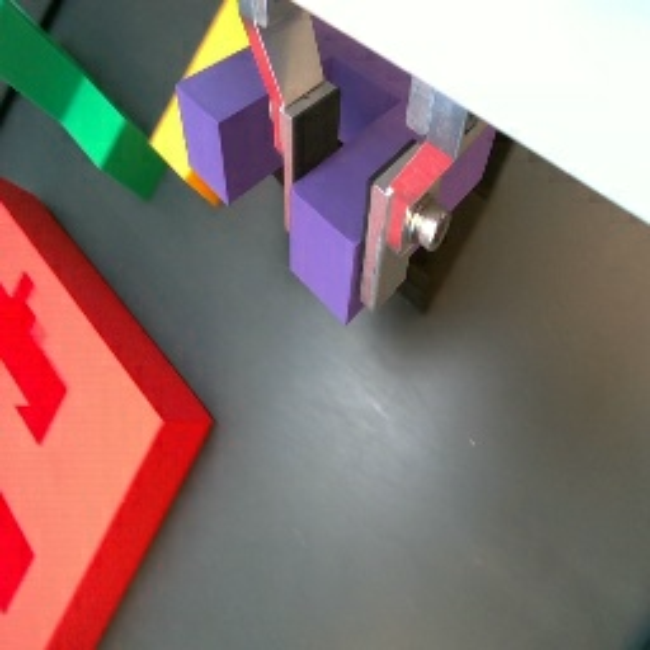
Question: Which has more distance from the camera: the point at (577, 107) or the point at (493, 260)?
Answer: The point at (493, 260).

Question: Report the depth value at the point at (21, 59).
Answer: Approximately 244 mm.

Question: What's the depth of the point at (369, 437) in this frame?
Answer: Approximately 230 mm.

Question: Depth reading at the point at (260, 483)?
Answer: Approximately 247 mm.

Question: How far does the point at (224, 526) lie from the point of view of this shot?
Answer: Approximately 251 mm.

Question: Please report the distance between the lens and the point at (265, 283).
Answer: Approximately 263 mm.

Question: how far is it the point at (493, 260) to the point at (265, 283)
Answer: Approximately 139 mm.

